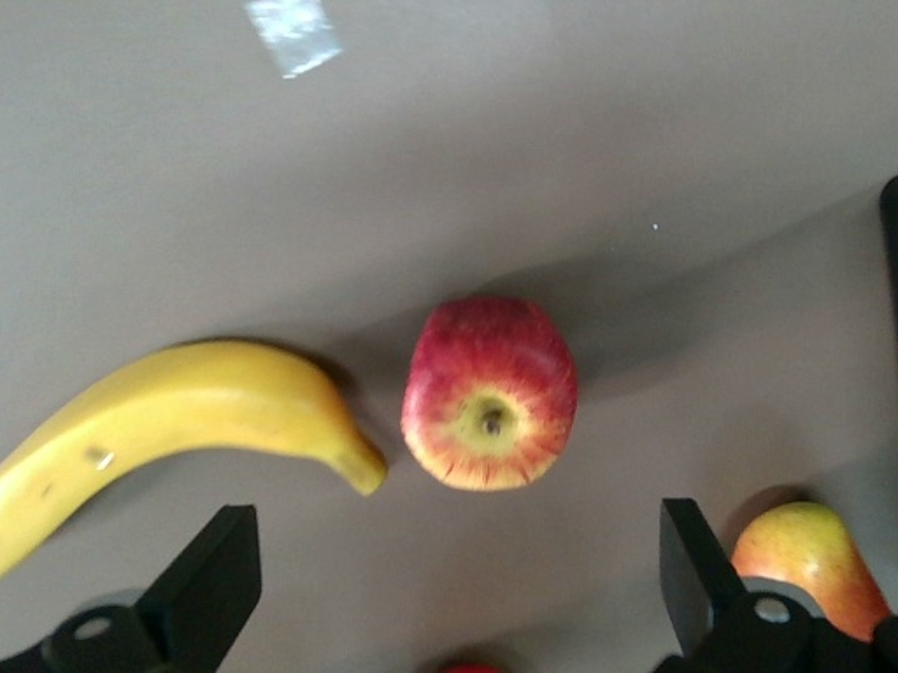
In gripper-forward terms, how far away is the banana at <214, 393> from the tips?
0.096m.
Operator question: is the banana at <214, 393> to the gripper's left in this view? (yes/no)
yes
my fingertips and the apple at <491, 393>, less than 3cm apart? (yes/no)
no
